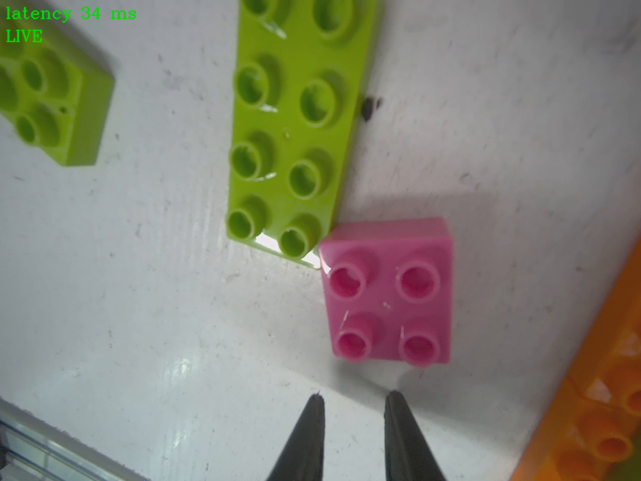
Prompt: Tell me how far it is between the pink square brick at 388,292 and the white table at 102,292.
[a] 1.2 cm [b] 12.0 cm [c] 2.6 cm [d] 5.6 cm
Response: b

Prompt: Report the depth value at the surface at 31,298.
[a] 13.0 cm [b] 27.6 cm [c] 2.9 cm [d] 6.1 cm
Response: a

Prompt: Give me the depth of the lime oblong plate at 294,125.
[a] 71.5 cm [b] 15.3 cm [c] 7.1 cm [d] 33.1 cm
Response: c

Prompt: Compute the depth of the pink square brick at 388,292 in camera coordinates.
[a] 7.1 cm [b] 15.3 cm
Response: a

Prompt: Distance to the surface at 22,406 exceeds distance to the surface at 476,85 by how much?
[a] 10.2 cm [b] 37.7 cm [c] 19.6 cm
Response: a

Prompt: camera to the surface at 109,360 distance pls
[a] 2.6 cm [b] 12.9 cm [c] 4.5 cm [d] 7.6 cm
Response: b

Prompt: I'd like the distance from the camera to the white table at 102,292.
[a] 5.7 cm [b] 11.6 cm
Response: b

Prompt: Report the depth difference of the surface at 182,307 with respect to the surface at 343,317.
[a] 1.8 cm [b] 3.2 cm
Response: b

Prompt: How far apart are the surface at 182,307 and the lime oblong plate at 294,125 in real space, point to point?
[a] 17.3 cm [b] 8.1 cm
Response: b

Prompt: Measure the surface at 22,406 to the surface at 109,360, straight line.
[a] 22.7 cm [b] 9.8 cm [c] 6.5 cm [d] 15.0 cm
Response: b

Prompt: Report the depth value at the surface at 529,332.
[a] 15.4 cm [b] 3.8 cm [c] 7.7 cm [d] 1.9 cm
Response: c

